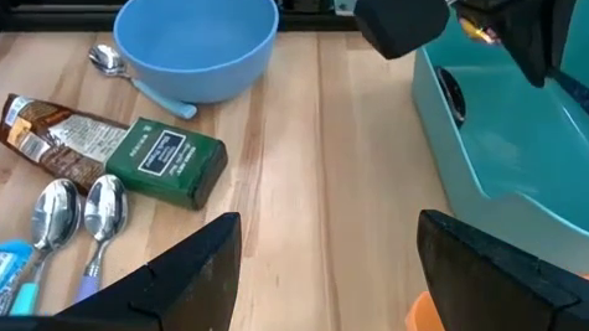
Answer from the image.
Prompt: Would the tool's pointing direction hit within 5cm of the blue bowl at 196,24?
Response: no

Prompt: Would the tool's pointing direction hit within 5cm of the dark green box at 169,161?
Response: no

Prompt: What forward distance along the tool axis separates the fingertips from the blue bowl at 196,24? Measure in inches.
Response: I'd say 14.1in.

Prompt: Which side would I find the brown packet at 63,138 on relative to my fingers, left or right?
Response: Left, I think.

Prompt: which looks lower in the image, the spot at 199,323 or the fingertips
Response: The spot at 199,323 is lower in the image.

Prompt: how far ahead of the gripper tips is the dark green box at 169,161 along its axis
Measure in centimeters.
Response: Approx. 21.2cm.

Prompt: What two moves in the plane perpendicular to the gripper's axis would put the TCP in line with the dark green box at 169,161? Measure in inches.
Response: It's 4.6in left and 2.2in down in the gripper's frame.

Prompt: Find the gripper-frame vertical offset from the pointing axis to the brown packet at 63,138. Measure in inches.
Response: The up/down move of the end effector in its own frame that lines it up with the brown packet at 63,138 is 1.9in down.

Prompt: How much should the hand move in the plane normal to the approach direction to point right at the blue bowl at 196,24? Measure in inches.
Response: The alignment correction needed for the blue bowl at 196,24 in gripper coordinates is 4.8in left and 1.8in up.

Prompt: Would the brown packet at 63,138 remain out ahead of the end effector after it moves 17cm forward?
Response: yes

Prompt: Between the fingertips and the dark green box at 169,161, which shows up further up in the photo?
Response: The dark green box at 169,161 is further up in the photo.

